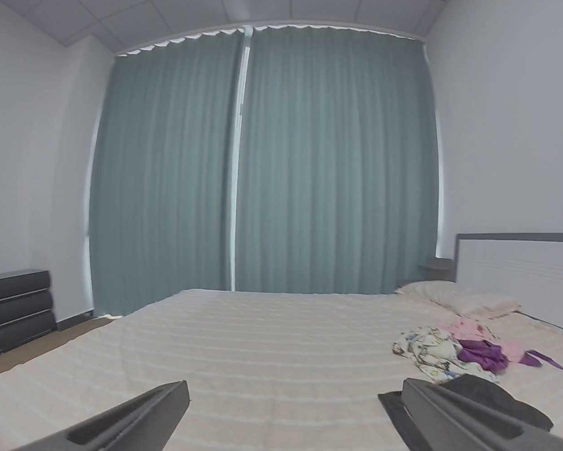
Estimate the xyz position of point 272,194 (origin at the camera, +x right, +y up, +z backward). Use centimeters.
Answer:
(-7.7, 25.3, -189.9)

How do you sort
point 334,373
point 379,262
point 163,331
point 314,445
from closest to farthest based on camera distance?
point 314,445 → point 334,373 → point 163,331 → point 379,262

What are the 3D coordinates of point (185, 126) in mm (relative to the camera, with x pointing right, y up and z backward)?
(-847, 895, -1984)

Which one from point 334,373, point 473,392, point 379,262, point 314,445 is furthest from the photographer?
point 379,262

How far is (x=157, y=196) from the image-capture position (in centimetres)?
195.4

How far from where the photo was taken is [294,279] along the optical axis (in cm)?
185.1

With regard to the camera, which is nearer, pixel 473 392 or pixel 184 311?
pixel 473 392

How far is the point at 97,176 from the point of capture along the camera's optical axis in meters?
1.999

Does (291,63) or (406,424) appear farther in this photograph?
(291,63)

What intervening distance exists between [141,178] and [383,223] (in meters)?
2.143

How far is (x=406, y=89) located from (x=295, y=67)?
3.342 ft

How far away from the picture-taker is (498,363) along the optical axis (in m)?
0.412

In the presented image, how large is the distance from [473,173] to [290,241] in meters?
1.478

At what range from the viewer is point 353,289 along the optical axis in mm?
1823

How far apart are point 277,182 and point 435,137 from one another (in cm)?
148.2

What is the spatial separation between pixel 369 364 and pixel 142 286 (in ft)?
6.779

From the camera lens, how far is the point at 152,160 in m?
1.978

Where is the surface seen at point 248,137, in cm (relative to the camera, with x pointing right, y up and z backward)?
(-27.9, 73.8, -194.4)

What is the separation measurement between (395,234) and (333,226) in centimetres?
54.0

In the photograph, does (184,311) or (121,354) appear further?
(184,311)

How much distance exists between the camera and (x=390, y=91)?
1.912 metres

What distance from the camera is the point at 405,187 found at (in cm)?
185.6

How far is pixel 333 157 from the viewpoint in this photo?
1.893m
